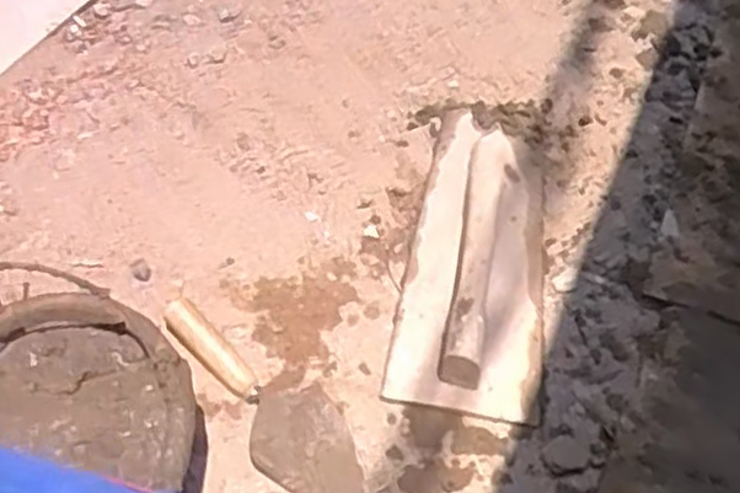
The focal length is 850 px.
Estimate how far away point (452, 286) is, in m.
0.910
